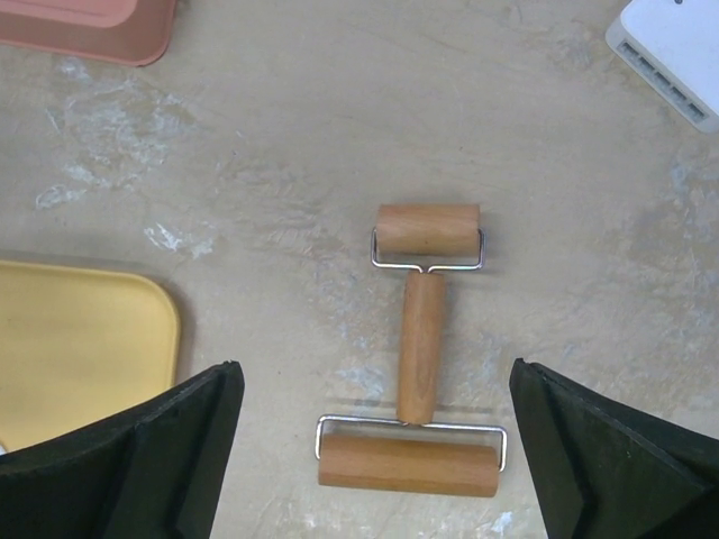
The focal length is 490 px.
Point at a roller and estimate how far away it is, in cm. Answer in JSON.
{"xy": [400, 463], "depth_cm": 28.2}
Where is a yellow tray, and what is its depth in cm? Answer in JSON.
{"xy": [39, 343], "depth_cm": 30.6}
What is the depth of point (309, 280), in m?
0.316
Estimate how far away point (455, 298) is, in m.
0.318
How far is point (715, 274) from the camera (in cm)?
32.5
